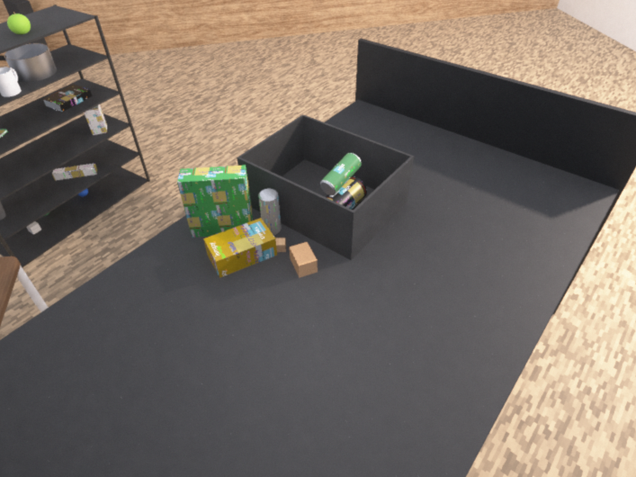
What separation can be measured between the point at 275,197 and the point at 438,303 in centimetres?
49.7

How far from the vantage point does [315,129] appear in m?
1.474

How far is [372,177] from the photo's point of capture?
4.727 feet

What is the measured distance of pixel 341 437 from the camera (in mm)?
916

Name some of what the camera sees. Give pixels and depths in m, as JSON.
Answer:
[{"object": "box", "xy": [215, 199], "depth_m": 1.233}, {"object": "can", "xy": [270, 210], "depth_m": 1.255}]

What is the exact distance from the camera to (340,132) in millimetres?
1416

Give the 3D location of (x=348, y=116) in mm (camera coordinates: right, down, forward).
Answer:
(118, -474, 1799)

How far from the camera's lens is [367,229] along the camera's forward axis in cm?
125.2

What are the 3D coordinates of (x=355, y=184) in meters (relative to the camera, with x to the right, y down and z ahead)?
(0.107, -0.153, 1.327)

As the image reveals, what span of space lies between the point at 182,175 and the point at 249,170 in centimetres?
19.3

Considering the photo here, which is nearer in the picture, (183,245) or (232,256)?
(232,256)

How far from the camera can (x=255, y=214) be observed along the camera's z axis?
1.392 metres

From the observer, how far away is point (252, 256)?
4.019 ft

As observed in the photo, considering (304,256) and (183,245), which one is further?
(183,245)

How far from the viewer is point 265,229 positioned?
124.9 cm

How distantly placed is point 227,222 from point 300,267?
26.4cm

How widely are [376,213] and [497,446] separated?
2.900 feet

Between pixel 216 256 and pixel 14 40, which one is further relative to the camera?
pixel 14 40
